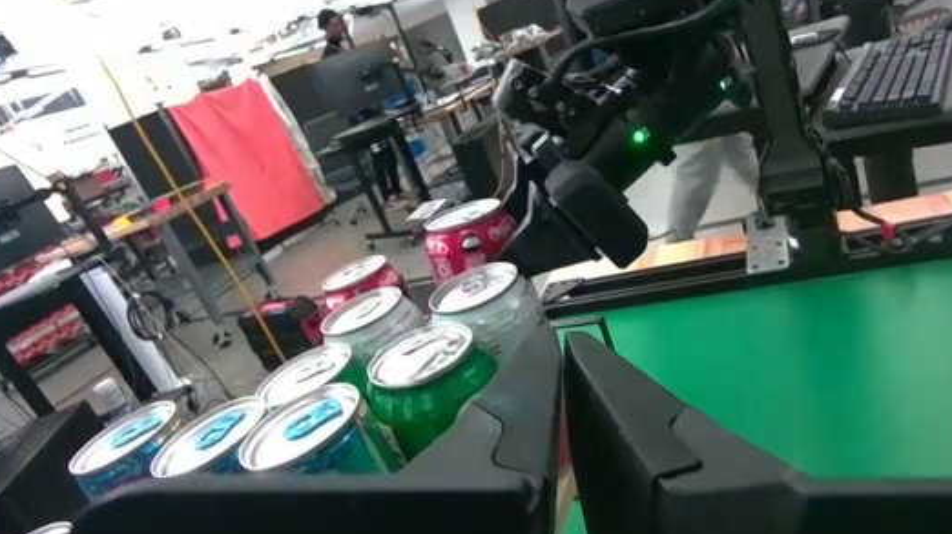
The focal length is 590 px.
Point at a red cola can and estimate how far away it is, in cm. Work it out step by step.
Position in the image: (467, 230)
Opposite edges: (427, 254), (509, 218)
Size in the image = √((509 - 427)² + (254 - 218)²) = 90 px
Actual size ≈ 5.8 cm
Distance = focal length × actual size / size in the image = 590 × 5.8 / 90 = 38.0 cm
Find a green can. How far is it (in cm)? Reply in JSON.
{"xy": [431, 370], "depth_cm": 26.1}
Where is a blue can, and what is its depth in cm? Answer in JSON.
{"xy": [110, 462], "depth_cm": 26.9}
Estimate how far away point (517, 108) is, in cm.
35.3
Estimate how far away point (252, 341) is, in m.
3.307
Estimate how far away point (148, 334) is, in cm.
314.8
